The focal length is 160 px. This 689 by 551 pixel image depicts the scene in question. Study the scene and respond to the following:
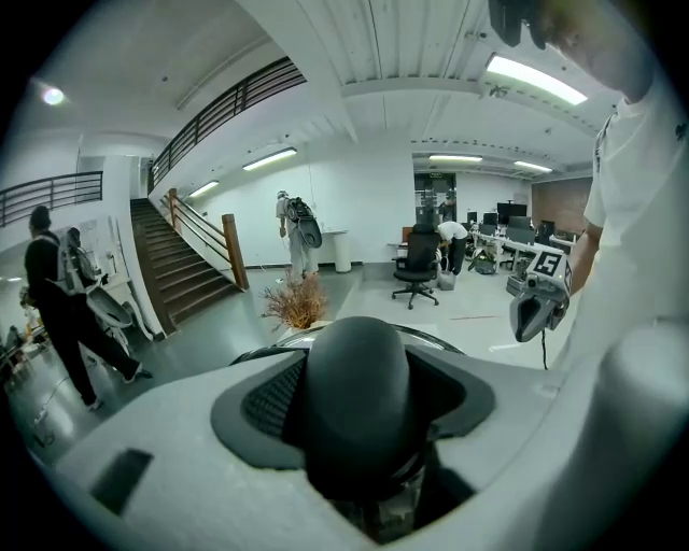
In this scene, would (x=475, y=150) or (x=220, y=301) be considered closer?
(x=220, y=301)

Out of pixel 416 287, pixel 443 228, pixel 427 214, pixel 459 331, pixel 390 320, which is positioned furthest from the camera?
pixel 427 214

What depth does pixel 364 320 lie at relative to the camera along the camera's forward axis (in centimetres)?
11.7

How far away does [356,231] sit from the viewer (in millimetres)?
3097

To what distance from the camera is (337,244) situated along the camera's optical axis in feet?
9.360

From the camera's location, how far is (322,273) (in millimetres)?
2976

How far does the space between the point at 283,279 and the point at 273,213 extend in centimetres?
156.9

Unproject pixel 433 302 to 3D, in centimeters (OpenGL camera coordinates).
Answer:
(120.8, -43.3, -217.6)

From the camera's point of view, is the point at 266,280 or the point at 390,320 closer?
the point at 390,320

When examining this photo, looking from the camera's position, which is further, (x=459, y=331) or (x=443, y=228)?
(x=443, y=228)

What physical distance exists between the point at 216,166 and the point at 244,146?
1027mm

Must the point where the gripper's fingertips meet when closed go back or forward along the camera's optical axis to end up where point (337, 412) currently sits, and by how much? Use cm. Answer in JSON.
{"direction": "back", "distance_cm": 4.1}

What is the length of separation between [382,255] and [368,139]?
2250 millimetres

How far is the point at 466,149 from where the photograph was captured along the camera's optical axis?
2.643 metres

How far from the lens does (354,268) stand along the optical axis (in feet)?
10.433

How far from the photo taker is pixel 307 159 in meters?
2.817

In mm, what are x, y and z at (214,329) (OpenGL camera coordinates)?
(-1482, -627, -1433)

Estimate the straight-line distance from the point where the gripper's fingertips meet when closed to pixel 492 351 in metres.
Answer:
1.871

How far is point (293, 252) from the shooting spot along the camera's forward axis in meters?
2.355

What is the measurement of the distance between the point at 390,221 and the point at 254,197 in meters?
3.070

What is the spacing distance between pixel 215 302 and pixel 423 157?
5.187 metres

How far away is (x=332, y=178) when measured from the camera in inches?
112.52

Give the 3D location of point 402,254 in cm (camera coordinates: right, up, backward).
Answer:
(86.8, 30.7, -260.4)

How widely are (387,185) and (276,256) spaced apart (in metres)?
2.832

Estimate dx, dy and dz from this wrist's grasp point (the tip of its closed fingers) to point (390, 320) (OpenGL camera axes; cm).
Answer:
(49.3, -52.9, -181.7)

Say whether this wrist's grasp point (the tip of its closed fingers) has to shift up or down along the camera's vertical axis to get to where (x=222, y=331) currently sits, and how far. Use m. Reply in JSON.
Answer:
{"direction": "down", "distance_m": 0.572}

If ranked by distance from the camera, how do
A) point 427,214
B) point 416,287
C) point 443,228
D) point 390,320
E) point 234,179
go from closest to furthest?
point 390,320 → point 416,287 → point 443,228 → point 234,179 → point 427,214
